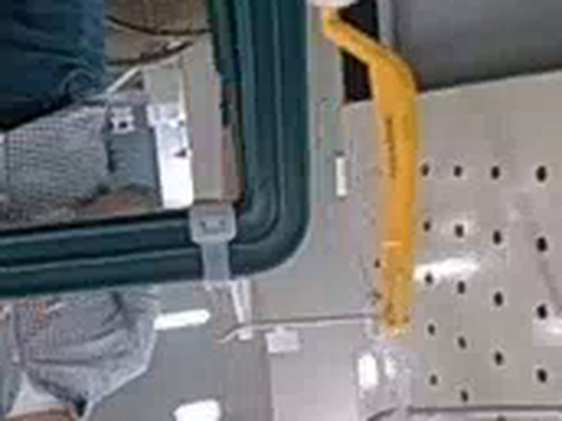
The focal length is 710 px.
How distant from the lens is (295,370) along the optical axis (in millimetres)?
2404

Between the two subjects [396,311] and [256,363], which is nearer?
[396,311]

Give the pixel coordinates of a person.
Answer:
[37,380]

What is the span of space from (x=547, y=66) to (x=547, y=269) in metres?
0.10

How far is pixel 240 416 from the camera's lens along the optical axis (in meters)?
2.84

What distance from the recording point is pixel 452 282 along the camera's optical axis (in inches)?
14.57

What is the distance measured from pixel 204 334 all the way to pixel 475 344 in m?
4.21

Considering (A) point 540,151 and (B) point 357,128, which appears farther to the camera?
(B) point 357,128

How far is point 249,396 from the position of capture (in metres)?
2.68

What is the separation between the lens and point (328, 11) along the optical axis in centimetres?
27.9

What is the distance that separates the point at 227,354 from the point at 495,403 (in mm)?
2674

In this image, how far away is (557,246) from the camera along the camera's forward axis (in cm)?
29.7

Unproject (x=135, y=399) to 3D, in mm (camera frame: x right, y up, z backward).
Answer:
(-824, -1074, -3871)

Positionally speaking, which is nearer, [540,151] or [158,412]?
[540,151]

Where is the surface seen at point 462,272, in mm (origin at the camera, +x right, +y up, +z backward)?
(89, -32, -361)

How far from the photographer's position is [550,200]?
0.30 metres

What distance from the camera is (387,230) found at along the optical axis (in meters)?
0.25

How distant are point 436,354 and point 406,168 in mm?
180
